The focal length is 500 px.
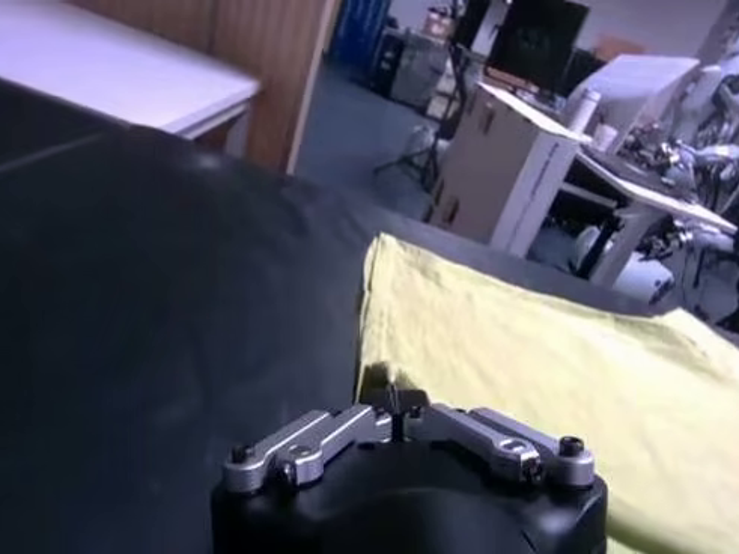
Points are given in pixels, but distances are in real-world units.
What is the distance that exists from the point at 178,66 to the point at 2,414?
883mm

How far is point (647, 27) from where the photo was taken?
5967mm

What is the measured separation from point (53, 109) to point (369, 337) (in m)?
0.473

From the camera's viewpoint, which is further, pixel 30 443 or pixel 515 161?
pixel 515 161

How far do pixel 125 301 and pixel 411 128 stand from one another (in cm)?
498.0

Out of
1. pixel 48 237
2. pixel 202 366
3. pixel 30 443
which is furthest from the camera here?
pixel 48 237

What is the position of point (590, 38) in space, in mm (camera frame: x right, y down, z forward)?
(2861, -3077, 6332)

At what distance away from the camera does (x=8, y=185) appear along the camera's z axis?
406 millimetres

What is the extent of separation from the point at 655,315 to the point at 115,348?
60.7 cm

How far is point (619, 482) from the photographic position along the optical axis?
1.095 feet

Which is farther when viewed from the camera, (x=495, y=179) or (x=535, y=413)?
(x=495, y=179)

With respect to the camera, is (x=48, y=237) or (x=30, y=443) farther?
(x=48, y=237)

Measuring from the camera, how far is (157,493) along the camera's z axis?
9.15 inches

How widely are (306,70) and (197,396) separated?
0.882m

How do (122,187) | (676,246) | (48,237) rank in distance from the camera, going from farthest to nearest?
(676,246) → (122,187) → (48,237)

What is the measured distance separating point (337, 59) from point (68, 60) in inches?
264.86

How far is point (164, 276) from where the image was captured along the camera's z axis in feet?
1.225

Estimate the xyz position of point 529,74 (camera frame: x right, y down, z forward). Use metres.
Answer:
(0.672, -0.851, 2.070)

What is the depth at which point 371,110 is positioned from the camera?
5213 millimetres

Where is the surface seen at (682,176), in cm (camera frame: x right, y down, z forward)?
(162.3, -51.8, 253.5)

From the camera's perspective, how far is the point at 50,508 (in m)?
0.212

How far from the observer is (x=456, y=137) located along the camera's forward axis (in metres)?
1.781

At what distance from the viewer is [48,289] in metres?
0.321
